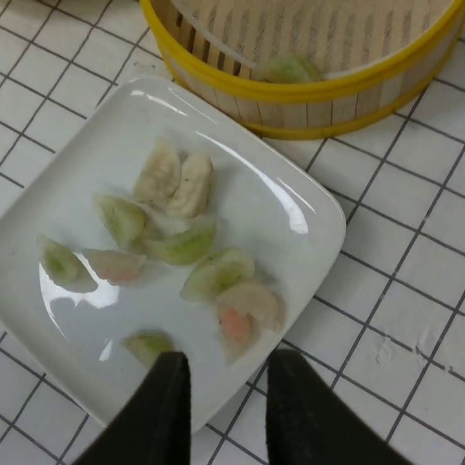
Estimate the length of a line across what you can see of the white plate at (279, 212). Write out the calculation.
Real span ≈ 24.3 cm
Opposite edges: (53, 376), (264, 143)
Span in the image = √((264 − 53)² + (376 − 143)²) = 314 px
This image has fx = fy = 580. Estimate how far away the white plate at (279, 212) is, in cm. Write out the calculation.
Distance = focal length × real span ÷ span in the image = 580 × 24.3 ÷ 314 = 44.9 cm
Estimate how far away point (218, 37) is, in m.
0.47
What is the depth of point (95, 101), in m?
0.53
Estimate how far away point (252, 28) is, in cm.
46.9
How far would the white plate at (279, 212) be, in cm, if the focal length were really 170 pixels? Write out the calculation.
Distance = focal length × real span ÷ span in the image = 170 × 24.3 ÷ 314 = 13.2 cm
